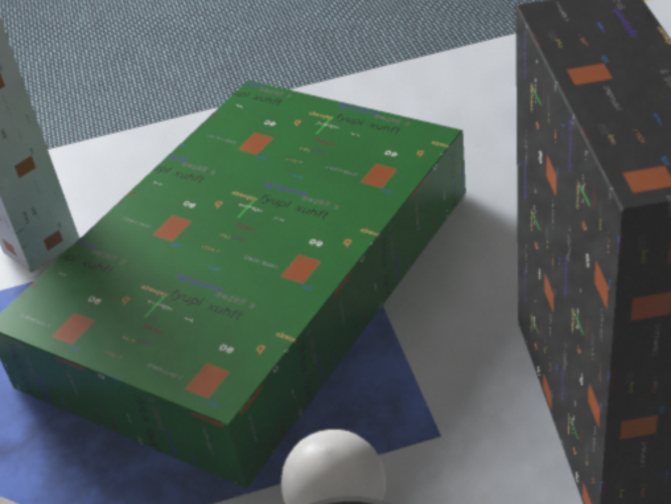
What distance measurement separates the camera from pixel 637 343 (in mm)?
478

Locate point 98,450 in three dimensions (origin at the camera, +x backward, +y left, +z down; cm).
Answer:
(-66.5, 14.5, 12.1)

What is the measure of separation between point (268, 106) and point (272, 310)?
0.220m

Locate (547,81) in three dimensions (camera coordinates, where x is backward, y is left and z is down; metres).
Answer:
(-0.513, -0.100, -0.080)

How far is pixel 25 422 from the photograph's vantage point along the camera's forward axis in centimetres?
69.0

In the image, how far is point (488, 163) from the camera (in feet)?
2.736

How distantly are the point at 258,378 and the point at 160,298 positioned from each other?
0.098 m

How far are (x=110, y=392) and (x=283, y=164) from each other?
0.694 feet

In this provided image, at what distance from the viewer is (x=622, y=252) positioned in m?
0.441

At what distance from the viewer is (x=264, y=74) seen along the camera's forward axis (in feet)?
7.285

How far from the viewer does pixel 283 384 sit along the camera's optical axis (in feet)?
2.082

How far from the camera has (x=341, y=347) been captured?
2.265 ft

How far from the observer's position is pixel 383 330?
713mm

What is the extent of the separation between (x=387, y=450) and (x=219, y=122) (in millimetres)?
298

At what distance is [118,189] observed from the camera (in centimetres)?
86.4

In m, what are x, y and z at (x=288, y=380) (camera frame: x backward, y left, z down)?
(-0.639, 0.027, 0.075)
